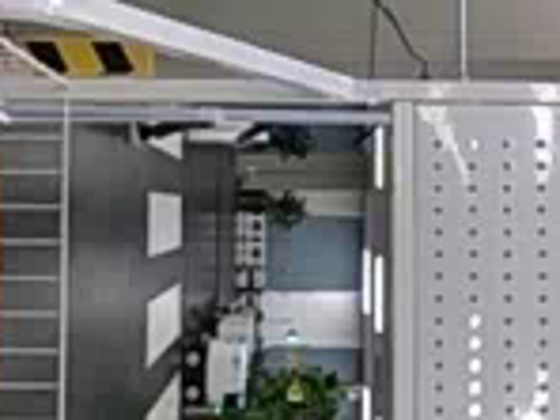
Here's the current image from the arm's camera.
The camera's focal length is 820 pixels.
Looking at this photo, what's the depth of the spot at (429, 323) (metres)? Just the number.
0.606
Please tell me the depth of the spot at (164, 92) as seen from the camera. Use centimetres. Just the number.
61.2
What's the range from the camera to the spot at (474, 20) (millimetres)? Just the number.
2177
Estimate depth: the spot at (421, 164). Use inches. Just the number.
23.9
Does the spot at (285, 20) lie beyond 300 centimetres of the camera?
Nope
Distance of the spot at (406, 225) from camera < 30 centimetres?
Nope
